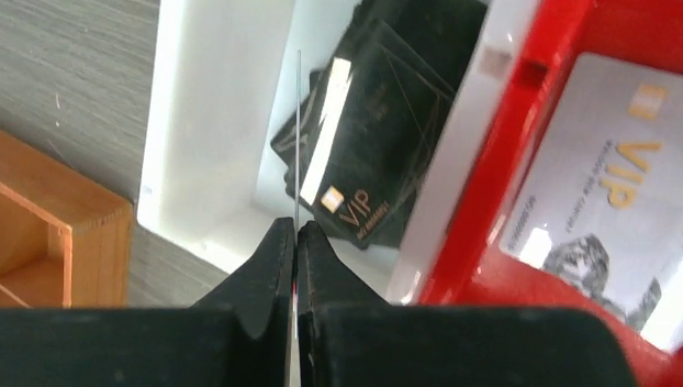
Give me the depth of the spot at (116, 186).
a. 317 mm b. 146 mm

a.

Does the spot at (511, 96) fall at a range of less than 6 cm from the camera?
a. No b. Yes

a.

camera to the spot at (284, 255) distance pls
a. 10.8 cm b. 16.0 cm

a.

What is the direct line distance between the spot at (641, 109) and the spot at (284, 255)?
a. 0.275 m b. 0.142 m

b.

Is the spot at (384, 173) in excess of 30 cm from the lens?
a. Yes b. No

b.

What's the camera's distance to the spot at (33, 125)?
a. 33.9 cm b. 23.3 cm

a.

